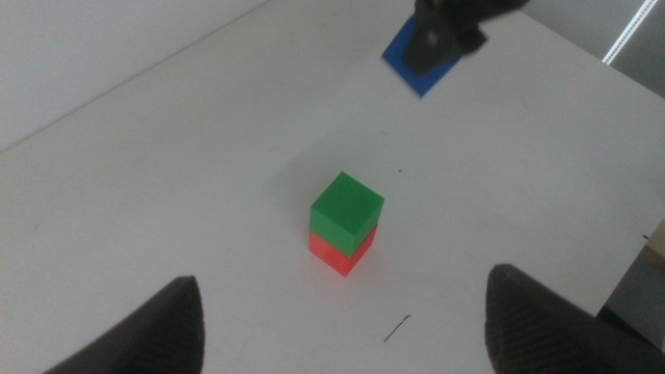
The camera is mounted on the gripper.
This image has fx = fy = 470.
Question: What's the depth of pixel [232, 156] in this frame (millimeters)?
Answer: Around 592 mm

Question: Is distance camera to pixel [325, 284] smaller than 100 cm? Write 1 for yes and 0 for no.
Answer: 1

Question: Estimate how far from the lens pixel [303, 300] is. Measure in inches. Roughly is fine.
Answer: Around 20 in

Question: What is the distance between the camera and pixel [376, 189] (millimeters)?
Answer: Around 571 mm

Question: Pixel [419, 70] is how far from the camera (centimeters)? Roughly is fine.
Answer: Around 34 cm

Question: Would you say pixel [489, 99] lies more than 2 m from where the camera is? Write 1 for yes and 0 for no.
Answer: 0

